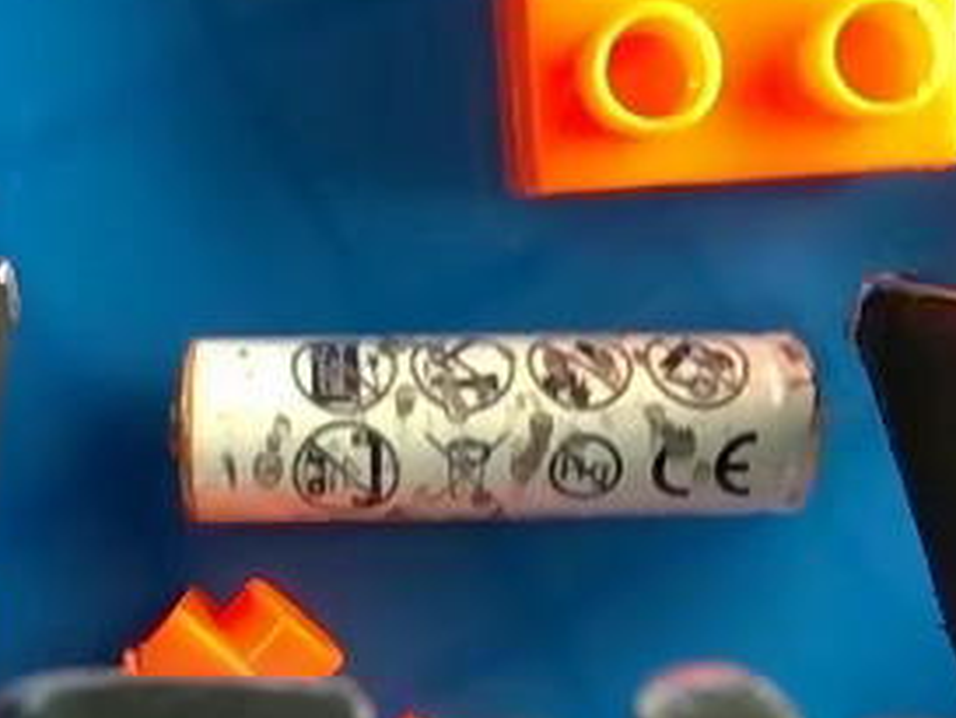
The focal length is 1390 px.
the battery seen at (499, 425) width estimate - 1.3 cm
